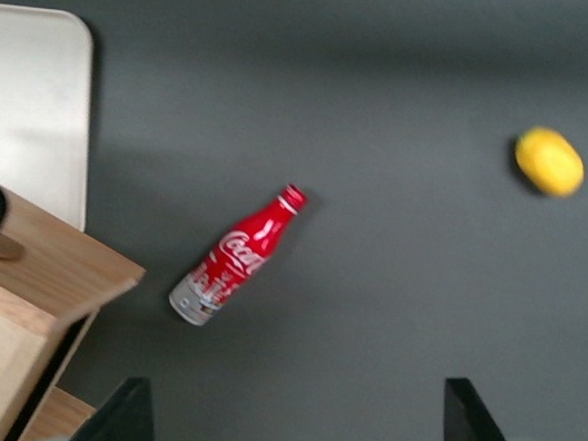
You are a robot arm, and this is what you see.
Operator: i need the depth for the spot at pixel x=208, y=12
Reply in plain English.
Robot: That's 554mm.
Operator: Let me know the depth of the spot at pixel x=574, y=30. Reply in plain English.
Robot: Approximately 536mm.
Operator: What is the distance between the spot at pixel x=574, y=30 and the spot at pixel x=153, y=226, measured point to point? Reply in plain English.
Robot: About 531mm, straight-line.
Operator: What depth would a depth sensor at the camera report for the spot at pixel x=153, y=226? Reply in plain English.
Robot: It's about 594mm away.
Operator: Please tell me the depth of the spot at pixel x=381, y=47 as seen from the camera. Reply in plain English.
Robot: Close to 550mm.
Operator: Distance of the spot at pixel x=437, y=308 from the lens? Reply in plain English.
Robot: It's about 592mm away.
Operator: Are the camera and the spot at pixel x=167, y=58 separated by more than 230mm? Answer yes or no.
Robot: Yes.
